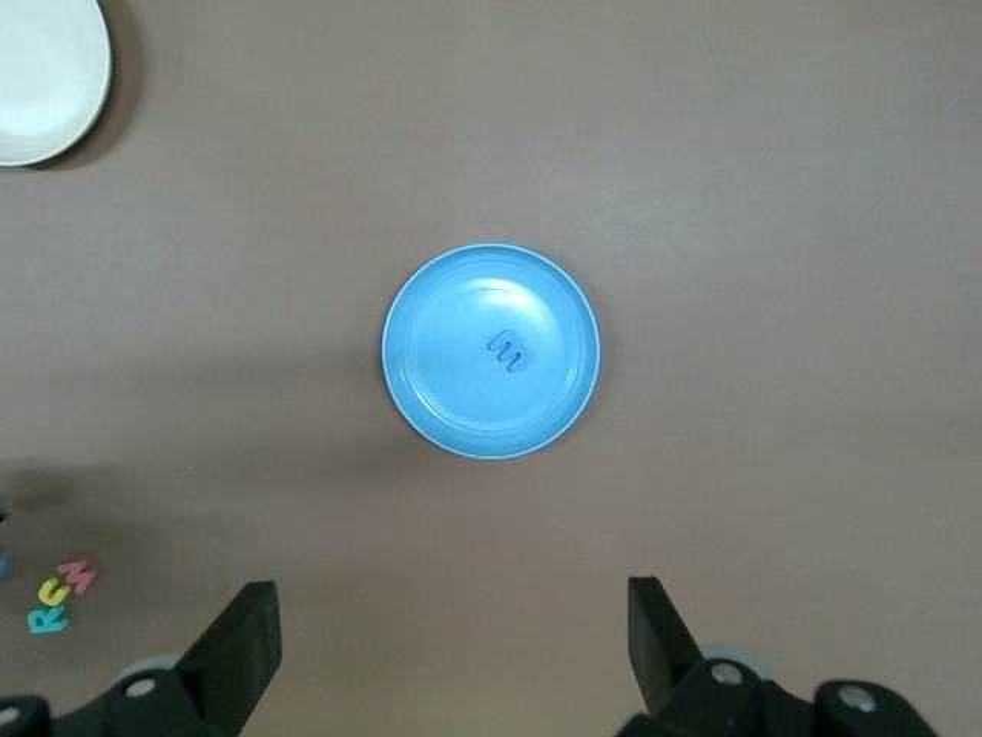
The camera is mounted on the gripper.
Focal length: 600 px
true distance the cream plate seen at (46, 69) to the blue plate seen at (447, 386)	46.1 cm
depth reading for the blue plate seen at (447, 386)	56.3 cm
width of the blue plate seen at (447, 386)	19.9 cm
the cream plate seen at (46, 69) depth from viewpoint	53.2 cm
